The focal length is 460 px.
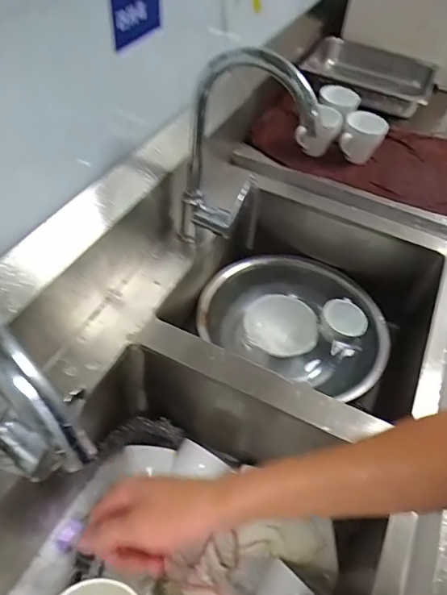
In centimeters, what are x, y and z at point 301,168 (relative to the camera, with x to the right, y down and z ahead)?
(15.4, -25.5, 90.4)

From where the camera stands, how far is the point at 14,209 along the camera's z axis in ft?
3.342

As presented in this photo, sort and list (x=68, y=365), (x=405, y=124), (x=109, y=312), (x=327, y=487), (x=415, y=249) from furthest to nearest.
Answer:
1. (x=405, y=124)
2. (x=415, y=249)
3. (x=109, y=312)
4. (x=68, y=365)
5. (x=327, y=487)

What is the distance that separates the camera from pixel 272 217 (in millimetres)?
947

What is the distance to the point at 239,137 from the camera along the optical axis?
102.9cm

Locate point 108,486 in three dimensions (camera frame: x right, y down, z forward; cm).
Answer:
(-18.1, 29.8, 71.7)

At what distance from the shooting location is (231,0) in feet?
2.684

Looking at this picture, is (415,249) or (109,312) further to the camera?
(415,249)

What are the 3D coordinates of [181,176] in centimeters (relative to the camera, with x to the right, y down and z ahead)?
(-6.7, -19.1, 71.7)

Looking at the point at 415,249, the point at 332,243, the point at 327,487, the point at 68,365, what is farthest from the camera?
the point at 332,243

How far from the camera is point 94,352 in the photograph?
645 millimetres

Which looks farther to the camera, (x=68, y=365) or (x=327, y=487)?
(x=68, y=365)

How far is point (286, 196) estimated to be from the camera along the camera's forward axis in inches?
34.97

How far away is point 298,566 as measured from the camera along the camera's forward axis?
0.660m

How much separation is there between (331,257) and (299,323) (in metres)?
0.155

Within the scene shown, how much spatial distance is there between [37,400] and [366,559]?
1.856 feet

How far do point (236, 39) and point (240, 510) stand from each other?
34.22 inches

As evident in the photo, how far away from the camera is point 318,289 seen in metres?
0.943

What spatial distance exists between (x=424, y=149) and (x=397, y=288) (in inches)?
13.48

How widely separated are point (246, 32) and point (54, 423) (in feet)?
2.767

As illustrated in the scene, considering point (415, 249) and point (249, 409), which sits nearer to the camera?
point (249, 409)

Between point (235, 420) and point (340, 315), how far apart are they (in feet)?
0.938

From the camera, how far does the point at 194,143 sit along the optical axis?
68.2 centimetres
